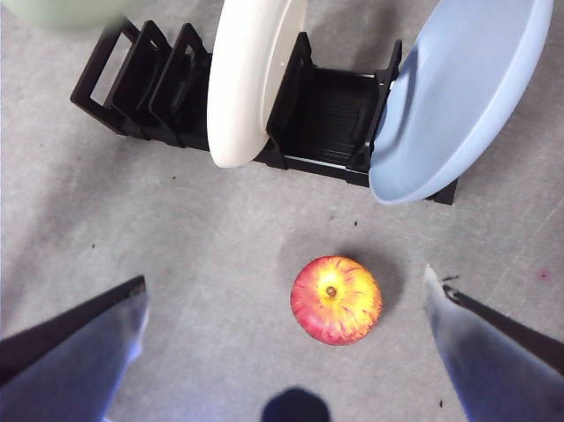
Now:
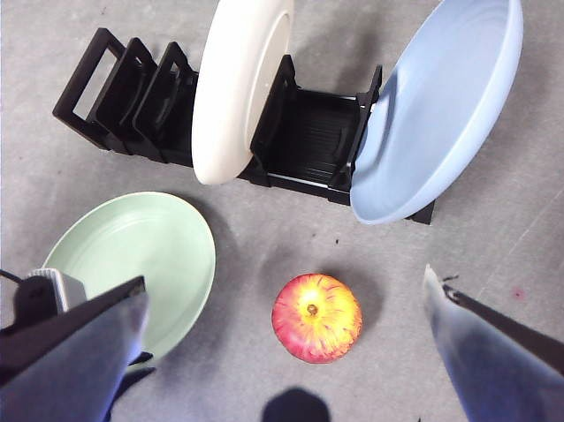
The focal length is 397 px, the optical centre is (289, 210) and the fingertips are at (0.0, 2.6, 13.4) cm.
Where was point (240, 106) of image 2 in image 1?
[255, 86]
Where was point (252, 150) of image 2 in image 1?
[268, 132]
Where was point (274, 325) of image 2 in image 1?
[293, 307]
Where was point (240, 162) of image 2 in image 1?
[257, 145]
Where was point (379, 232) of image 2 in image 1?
[399, 213]
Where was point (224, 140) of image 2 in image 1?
[239, 122]
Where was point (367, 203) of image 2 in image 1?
[386, 183]
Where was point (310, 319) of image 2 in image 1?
[329, 301]
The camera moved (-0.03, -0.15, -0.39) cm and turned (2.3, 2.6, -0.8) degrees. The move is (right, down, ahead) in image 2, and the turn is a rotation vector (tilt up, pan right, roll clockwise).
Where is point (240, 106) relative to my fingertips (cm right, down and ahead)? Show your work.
Match in image 1: (255, 86)
Lens distortion: small
With the camera's turn undone = (255, 86) rotated by (-2.3, -2.6, 0.8) degrees = (239, 102)
Shift in y = 102 − 106 = -4 px, too small to triangulate
Depth ≈ 28.6 cm
Right of the camera = (x − centre x) × depth / focal length = (240 − 289) × 28.6 / 397 = -3.5 cm
Down from the camera = (y − centre y) × depth / focal length = (106 − 210) × 28.6 / 397 = -7.5 cm
Offset = (right, down, depth) − fingertips = (-3.5, -7.5, 28.6) − (0.0, 2.6, 13.4) = (-3.5, -10.1, 15.2) cm
Would the fingertips close on that exact spot? no
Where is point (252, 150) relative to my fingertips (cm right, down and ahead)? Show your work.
Match in image 1: (268, 132)
Lens distortion: small
With the camera's turn undone = (268, 132) rotated by (-2.3, -2.6, 0.8) degrees = (251, 148)
Shift in y = 148 − 150 = -2 px, too small to triangulate
Depth ≈ 36.2 cm
Right of the camera = (x − centre x) × depth / focal length = (252 − 289) × 36.2 / 397 = -3.4 cm
Down from the camera = (y − centre y) × depth / focal length = (150 − 210) × 36.2 / 397 = -5.5 cm
Offset = (right, down, depth) − fingertips = (-3.4, -5.5, 36.2) − (0.0, 2.6, 13.4) = (-3.4, -8.1, 22.8) cm
Would the fingertips close on that exact spot? no
